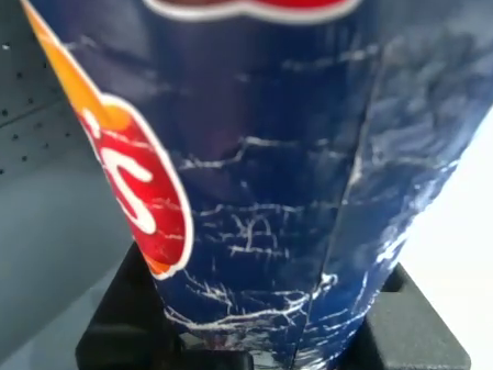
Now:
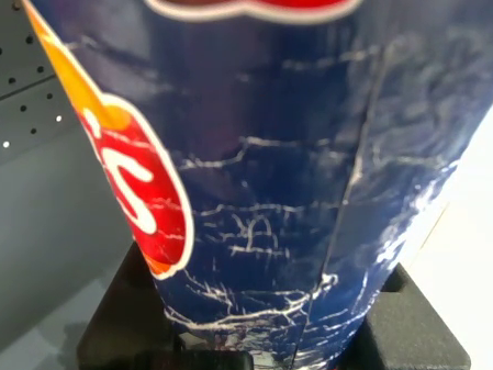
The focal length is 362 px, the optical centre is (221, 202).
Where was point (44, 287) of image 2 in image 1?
[37, 303]
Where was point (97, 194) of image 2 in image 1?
[87, 215]
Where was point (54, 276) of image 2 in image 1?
[47, 292]
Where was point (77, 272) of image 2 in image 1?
[69, 288]
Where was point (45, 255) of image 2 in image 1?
[38, 273]
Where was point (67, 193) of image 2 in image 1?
[59, 215]
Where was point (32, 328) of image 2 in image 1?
[26, 343]
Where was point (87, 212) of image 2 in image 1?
[78, 232]
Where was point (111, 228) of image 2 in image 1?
[101, 246]
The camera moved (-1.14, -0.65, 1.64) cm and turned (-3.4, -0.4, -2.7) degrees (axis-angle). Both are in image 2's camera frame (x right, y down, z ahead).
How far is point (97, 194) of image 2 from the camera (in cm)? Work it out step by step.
In image 1: (87, 215)
Lens distortion: small
With the camera's turn undone = (87, 215) rotated by (3.4, 0.4, 2.7) degrees = (90, 187)
Parallax in x = 90 - 97 = -7 px, too small to triangulate
Depth by eye ~ 28.5 cm
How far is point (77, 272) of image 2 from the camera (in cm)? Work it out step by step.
In image 1: (69, 288)
Lens distortion: small
With the camera's turn undone = (69, 288) rotated by (3.4, 0.4, 2.7) degrees = (70, 258)
Parallax in y = 258 - 272 = -14 px
Pixels from centre = 258 - 202 = 56 px
Depth = (focal length * move down - pixels from centre * move ahead) / parallax = (362 * (-0.65) - 56 * 1.64) / (-14) = (-235.3 - 91.84) / (-14) = -327.14 / (-14) = 23.4 cm
